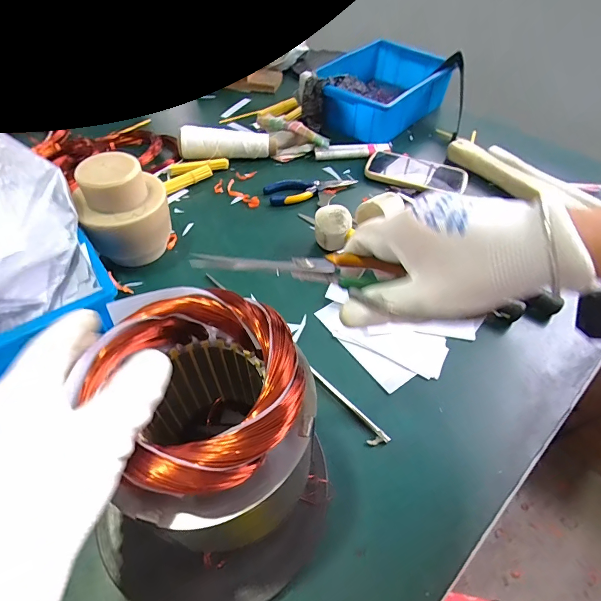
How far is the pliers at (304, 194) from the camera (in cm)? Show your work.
Opposite edges: (268, 197), (355, 180)
Actual size across the view ≈ 14.6 cm
Size in the image = √((355 - 268)² + (197 - 180)²) = 89 px
Focal length ≈ 390 px
Depth = focal length · actual size / size in the image = 390 · 14.6 / 89 = 64.0 cm
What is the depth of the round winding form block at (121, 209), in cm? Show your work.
Opposite edges: (123, 151), (123, 266)
Actual size across the view ≈ 14.4 cm
Size in the image = 266 - 151 = 115 px
Depth = focal length · actual size / size in the image = 390 · 14.4 / 115 = 48.8 cm
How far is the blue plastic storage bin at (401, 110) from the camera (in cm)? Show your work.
Opposite edges: (315, 73), (452, 73)
Actual size across the view ≈ 28.0 cm
Size in the image = 452 - 315 = 137 px
Depth = focal length · actual size / size in the image = 390 · 28.0 / 137 = 79.7 cm
